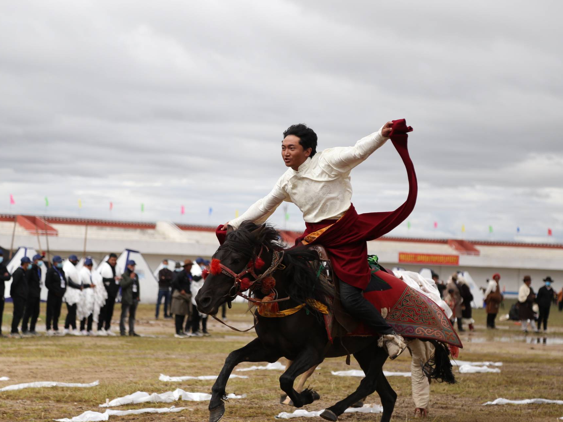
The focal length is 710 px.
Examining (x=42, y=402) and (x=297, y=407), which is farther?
(x=42, y=402)

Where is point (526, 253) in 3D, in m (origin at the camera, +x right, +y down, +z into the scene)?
(21.22, 3.67, 61.07)

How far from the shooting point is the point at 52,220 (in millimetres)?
49215

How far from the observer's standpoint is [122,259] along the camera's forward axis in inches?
1080

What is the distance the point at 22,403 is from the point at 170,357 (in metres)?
5.65

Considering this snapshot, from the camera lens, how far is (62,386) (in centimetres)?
924

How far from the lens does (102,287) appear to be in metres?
18.5

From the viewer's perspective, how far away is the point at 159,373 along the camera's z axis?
11046mm

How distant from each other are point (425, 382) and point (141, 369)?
5166 mm

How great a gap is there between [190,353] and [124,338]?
12.6 ft

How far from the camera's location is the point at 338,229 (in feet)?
20.4

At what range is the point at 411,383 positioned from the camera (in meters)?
8.94

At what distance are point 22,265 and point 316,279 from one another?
42.4ft

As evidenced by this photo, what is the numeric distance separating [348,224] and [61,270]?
1315 cm

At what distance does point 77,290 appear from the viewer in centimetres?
1786

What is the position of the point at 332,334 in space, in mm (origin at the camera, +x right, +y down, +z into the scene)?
(449, 1075, 6164)

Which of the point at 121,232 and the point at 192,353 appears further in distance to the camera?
the point at 121,232

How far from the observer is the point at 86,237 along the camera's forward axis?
44.7 m

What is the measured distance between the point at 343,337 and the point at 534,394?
490 cm

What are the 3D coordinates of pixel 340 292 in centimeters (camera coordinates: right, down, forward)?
(52, 72, 621)

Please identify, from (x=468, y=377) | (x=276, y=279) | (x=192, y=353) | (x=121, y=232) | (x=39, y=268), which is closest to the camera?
(x=276, y=279)

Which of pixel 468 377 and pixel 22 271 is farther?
pixel 22 271

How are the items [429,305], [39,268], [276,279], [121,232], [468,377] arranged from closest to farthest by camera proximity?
1. [276,279]
2. [429,305]
3. [468,377]
4. [39,268]
5. [121,232]
